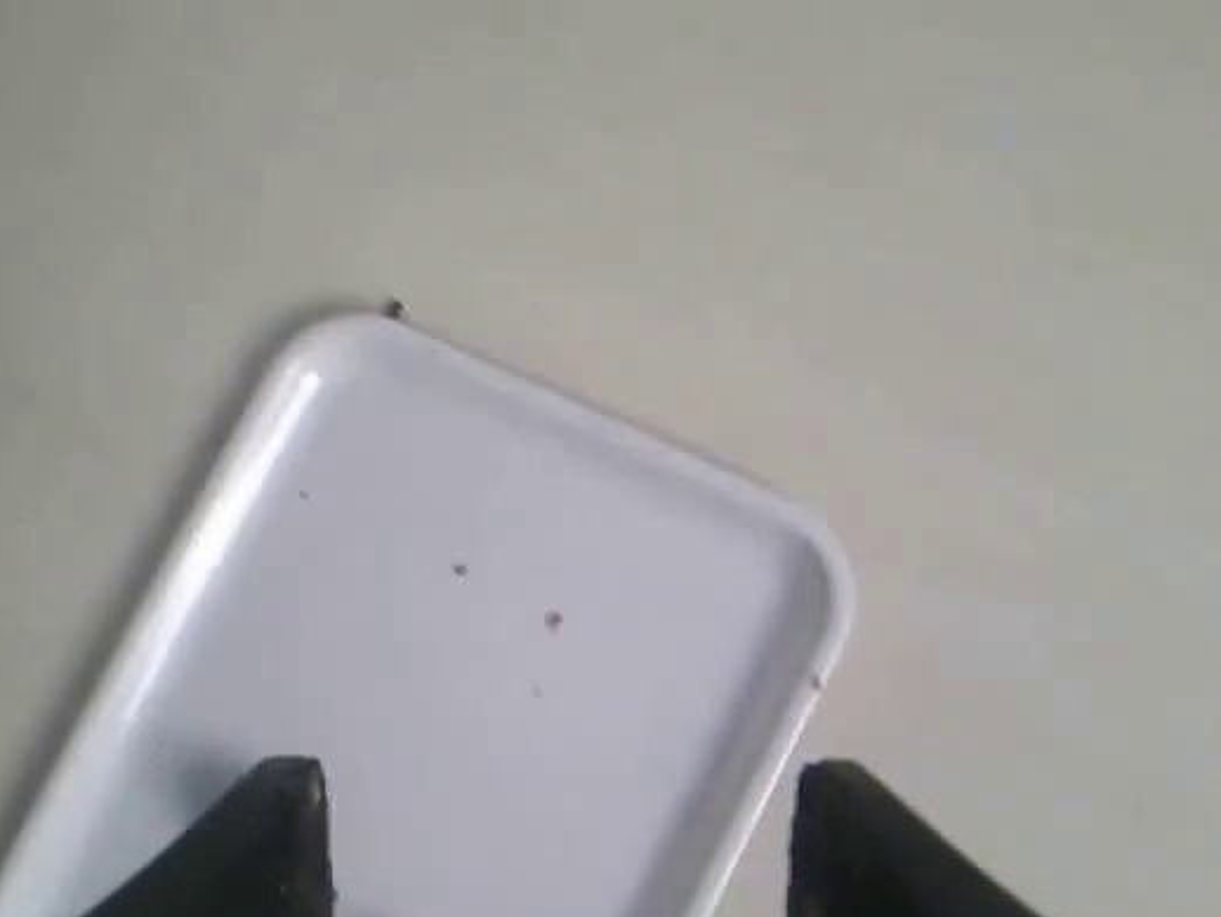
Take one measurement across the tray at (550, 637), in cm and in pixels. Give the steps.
Real span ≈ 19.4 cm
Edges: (132, 626), (709, 911)
Span in pixels = √((709 − 132)² + (911 − 626)²) = 644 px
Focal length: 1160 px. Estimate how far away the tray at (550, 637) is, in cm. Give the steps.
Depth = focal length × real span ÷ span in pixels = 1160 × 19.4 ÷ 644 = 34.9 cm
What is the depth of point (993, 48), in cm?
34.8
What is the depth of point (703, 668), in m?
0.333
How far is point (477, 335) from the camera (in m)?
0.364
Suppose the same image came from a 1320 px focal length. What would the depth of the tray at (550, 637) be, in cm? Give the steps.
Depth = focal length × real span ÷ span in pixels = 1320 × 19.4 ÷ 644 = 39.8 cm
